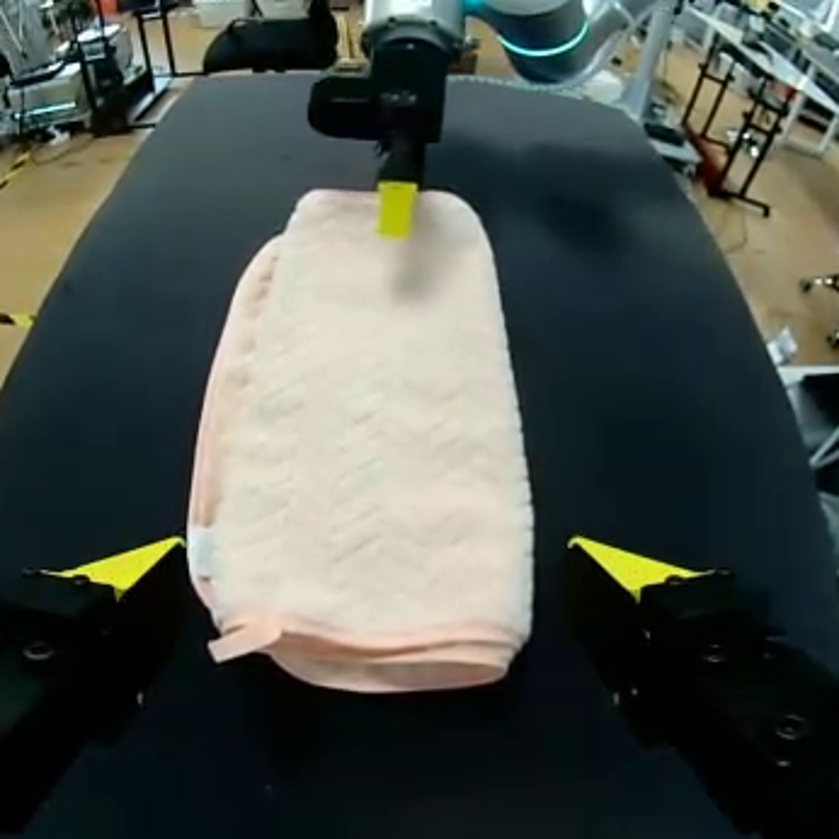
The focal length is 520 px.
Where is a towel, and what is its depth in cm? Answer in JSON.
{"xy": [362, 498], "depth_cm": 27.9}
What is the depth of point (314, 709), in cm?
22.9
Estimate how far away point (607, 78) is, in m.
2.318
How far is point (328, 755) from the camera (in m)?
0.213
